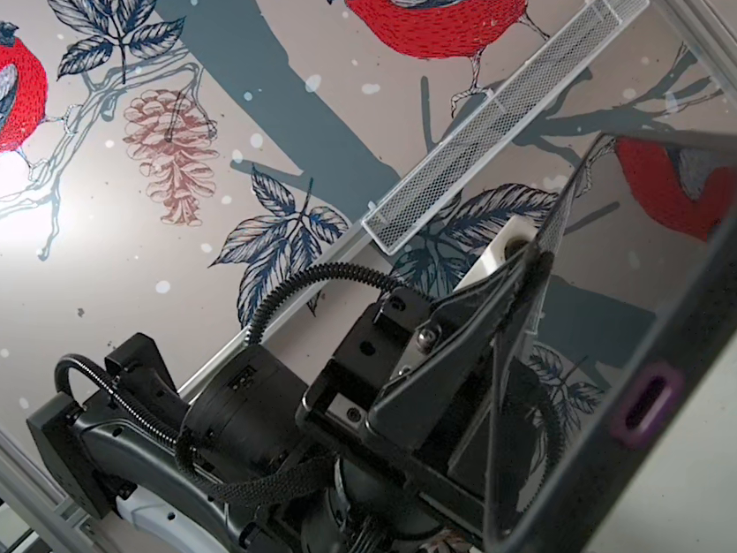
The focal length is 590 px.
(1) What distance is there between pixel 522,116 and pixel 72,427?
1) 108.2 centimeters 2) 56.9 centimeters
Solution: 2
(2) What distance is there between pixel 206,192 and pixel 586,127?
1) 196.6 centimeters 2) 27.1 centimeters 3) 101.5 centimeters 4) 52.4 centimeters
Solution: 4
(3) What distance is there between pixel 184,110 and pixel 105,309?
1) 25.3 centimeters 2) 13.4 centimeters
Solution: 1
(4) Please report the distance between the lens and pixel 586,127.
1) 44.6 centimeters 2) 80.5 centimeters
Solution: 2
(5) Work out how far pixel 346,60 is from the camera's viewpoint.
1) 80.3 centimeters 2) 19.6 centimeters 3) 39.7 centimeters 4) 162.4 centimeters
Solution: 1
